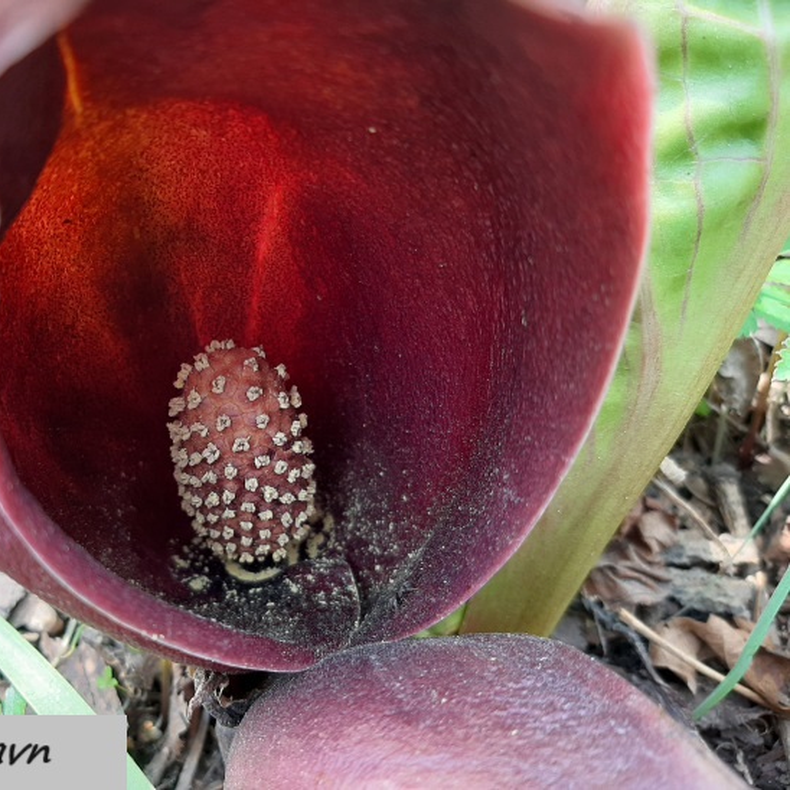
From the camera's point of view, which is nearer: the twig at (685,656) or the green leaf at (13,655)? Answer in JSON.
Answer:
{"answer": "green leaf"}
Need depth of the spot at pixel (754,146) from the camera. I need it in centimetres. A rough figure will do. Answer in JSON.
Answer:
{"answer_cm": 12}
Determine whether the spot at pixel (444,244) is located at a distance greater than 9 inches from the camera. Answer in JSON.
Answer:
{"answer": false}
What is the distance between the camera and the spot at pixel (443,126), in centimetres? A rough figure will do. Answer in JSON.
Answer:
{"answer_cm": 12}
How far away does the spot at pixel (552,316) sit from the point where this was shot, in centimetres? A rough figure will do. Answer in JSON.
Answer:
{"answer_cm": 11}
